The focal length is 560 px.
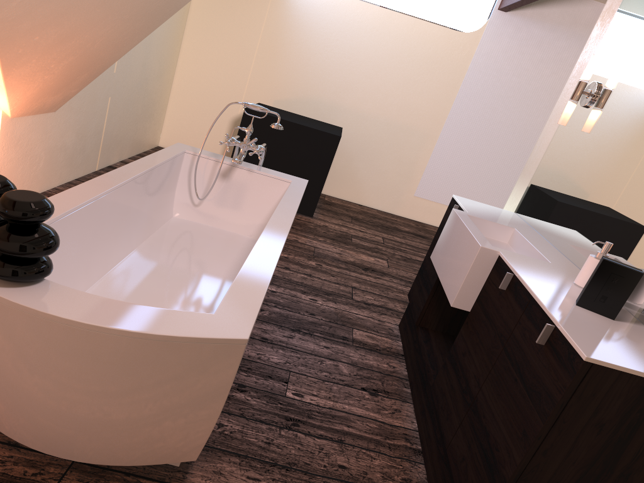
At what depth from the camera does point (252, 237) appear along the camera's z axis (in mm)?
3197

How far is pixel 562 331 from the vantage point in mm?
1478

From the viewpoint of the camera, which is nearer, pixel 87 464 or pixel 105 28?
pixel 87 464

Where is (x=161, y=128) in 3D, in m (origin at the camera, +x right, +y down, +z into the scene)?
(-1.72, -1.45, 5.98)

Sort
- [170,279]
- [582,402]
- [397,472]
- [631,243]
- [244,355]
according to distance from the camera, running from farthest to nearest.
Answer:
[244,355]
[170,279]
[397,472]
[631,243]
[582,402]

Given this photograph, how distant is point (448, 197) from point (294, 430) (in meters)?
4.43

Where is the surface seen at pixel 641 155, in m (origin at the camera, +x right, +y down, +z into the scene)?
(1.18, -0.40, 2.07)

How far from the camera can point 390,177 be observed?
19.9ft

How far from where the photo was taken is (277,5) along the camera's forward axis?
5.54m

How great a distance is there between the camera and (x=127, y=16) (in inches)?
112

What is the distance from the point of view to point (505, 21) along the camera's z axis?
18.0ft

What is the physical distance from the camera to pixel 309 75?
18.8 feet

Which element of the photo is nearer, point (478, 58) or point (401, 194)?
point (478, 58)

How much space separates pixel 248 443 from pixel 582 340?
1.21 m

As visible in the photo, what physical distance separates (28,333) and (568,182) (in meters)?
2.30

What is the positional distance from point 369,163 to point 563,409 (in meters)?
4.84

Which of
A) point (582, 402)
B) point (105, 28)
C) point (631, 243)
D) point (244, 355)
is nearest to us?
point (582, 402)

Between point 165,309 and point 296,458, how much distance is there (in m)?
0.94

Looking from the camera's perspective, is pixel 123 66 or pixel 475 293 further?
pixel 123 66

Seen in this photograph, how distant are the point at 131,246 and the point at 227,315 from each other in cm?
128

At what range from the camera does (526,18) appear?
5.46m

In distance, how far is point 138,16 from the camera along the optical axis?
2966mm

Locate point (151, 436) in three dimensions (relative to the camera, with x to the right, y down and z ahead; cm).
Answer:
(-47, 48, 154)
